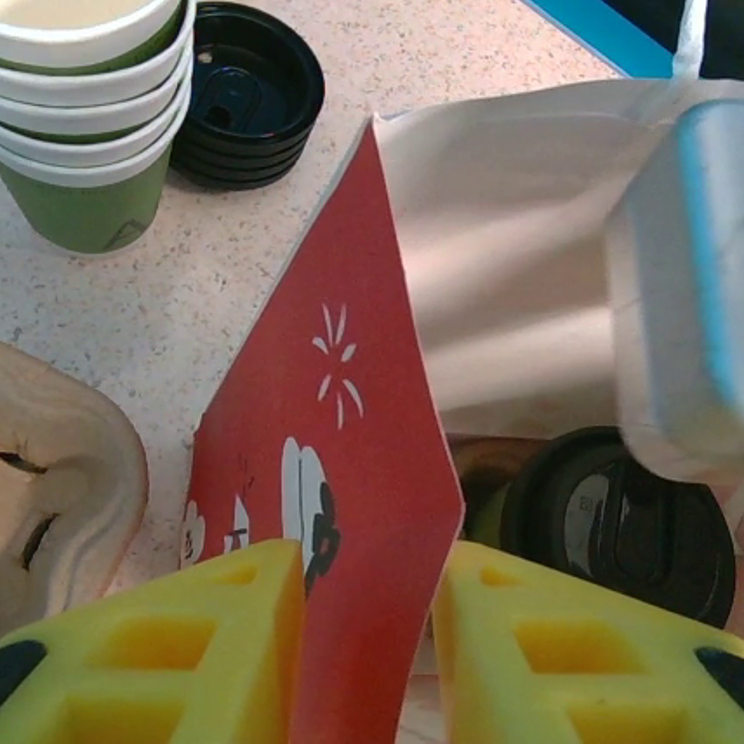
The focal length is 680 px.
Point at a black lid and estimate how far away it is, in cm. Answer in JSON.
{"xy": [588, 513], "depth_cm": 24.8}
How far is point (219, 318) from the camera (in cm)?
35.2
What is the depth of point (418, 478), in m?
0.089
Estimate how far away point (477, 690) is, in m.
0.062
